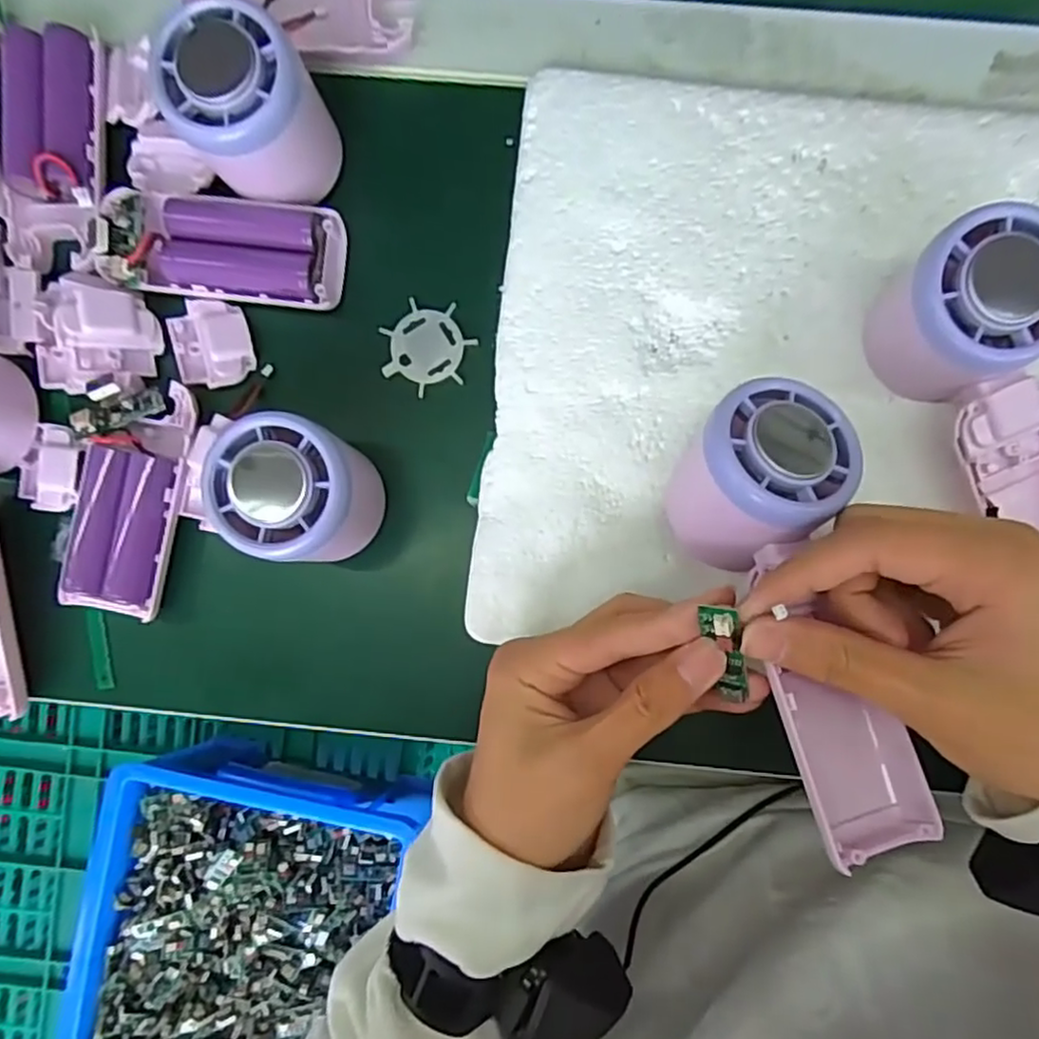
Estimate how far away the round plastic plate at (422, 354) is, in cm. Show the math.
Edges: (422, 308), (422, 398)
Physical span ≈ 4.1 cm
Apparent span = 398 - 308 = 90 px
Focal length ≈ 660 px
Distance from the camera = focal length · physical span / apparent span = 660 · 4.1 / 90 = 30.1 cm
